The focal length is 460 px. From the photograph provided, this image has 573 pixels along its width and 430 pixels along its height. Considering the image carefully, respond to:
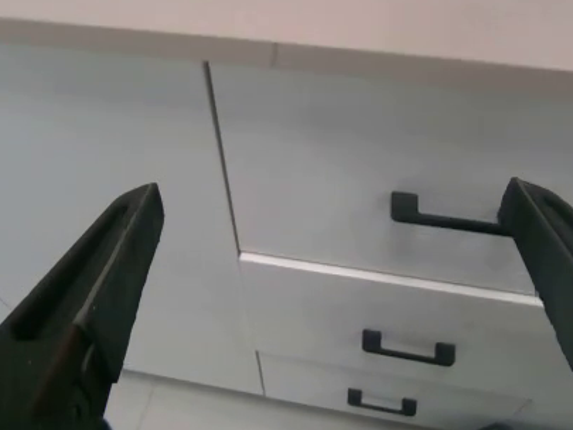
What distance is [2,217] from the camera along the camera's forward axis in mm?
501

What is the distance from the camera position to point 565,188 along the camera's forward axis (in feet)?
1.049

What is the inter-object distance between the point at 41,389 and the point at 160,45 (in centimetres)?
24.2

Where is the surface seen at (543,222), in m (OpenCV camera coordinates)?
(0.061, 0.002, 0.107)

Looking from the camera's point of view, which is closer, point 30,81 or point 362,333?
point 30,81

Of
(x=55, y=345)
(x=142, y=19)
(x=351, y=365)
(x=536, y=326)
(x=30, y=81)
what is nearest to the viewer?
(x=55, y=345)

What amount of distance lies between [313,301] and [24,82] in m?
0.330

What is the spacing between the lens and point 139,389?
3.074 feet

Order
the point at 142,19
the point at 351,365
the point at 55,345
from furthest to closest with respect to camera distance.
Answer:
the point at 351,365
the point at 142,19
the point at 55,345

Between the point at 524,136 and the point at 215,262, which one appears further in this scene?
the point at 215,262

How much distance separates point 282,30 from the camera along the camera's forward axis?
26.6cm

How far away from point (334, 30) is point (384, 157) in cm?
10.0

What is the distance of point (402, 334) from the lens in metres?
0.517

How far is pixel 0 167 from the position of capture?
43.0 cm

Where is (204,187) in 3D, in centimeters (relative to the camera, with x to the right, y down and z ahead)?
(-6.9, -2.3, 39.1)

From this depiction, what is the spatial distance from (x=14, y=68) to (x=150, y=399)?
76.5 cm

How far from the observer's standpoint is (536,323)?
45.1cm

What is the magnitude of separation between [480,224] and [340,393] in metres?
0.492

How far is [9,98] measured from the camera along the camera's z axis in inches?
13.93

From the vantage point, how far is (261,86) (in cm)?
29.9

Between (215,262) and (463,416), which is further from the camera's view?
(463,416)

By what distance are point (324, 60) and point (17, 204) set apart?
373 millimetres

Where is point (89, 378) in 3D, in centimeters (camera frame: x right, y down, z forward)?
(-3.6, 3.0, 8.5)
